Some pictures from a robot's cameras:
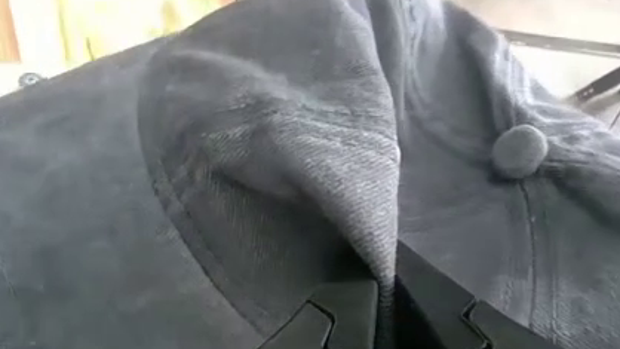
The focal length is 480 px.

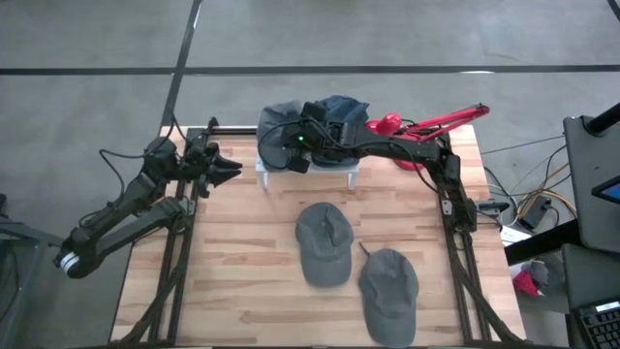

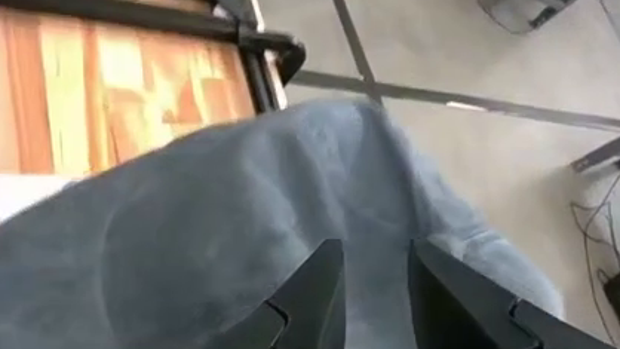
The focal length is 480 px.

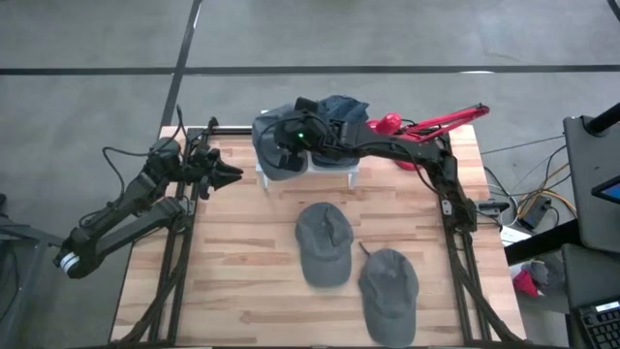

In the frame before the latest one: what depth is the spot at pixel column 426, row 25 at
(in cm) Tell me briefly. Roughly 252.1 cm.
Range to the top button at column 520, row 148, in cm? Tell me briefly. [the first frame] Roughly 12.5 cm.
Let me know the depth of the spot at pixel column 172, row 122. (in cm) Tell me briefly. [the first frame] Somewhere near 12.3 cm.
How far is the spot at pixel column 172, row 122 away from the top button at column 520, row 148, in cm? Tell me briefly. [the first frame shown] Roughly 9.0 cm.
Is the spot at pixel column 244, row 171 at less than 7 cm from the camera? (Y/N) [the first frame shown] N
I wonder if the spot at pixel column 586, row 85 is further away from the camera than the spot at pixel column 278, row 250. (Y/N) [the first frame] Y
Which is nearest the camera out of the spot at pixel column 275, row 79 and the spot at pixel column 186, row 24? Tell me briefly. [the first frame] Should be the spot at pixel column 275, row 79.
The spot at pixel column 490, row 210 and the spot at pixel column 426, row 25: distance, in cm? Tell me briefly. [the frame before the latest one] I get 105.8 cm.
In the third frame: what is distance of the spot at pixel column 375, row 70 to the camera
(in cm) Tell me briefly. Somewhere near 213.2 cm.
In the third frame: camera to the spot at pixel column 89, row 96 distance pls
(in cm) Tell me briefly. It's about 41.6 cm away.
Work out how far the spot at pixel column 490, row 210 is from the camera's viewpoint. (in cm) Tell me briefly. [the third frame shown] It's roughly 207.7 cm from the lens.
